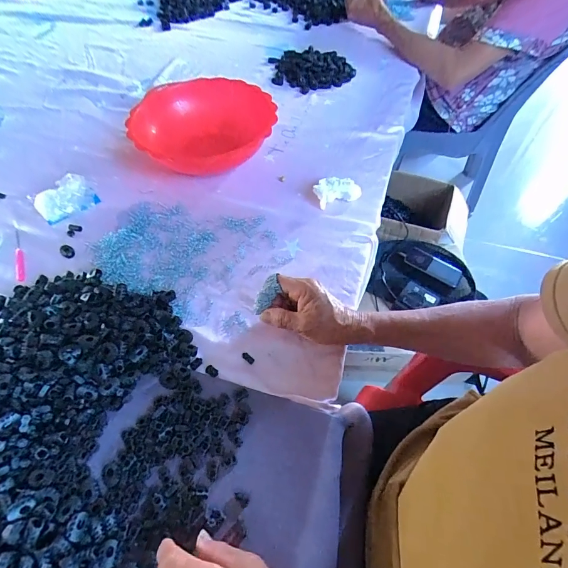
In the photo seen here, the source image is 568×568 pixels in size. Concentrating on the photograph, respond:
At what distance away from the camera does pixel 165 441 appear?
356 mm

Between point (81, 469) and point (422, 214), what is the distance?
1053 mm

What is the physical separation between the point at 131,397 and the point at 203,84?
543 mm

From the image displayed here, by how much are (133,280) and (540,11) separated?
808mm

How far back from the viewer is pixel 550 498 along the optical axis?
0.618 ft

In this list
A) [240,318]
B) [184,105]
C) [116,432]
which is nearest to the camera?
[116,432]

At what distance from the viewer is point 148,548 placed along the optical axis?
309 millimetres

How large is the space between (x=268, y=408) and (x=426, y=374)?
0.30 metres

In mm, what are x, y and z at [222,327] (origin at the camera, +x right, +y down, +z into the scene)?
(-77, 55, 442)

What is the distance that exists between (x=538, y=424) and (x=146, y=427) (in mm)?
341

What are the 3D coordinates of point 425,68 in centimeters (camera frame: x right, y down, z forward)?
(31.8, -48.4, 78.6)

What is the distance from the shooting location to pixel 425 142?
3.255 ft

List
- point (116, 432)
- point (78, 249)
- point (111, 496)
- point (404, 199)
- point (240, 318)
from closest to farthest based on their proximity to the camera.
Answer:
point (111, 496), point (116, 432), point (240, 318), point (78, 249), point (404, 199)

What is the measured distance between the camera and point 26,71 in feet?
2.93

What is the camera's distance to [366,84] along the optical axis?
77.4cm

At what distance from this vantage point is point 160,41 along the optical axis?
895 millimetres

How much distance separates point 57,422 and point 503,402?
41.4 cm

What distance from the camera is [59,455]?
34.7cm

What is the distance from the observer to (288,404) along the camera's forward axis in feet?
1.25

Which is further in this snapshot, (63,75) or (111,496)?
(63,75)

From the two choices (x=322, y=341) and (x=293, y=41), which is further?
(x=293, y=41)

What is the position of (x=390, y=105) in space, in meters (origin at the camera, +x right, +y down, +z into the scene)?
(0.214, -0.357, 0.701)

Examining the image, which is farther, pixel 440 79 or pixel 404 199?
pixel 404 199
